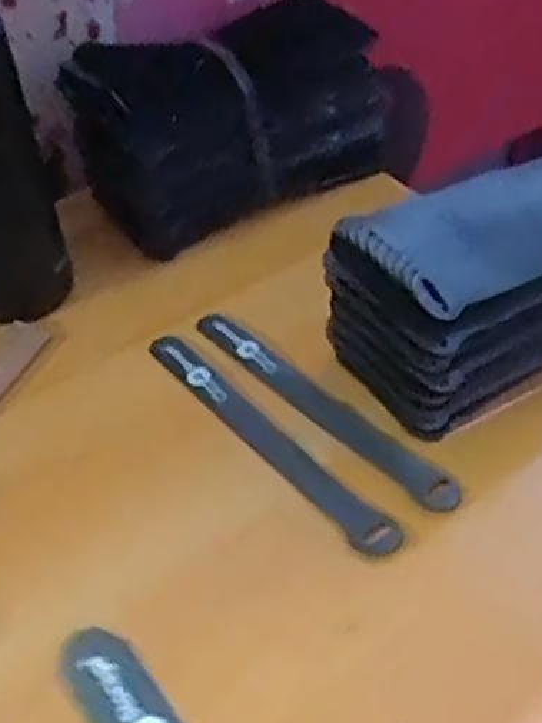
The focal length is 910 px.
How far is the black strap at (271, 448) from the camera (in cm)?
48.8
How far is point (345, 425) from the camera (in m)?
0.502
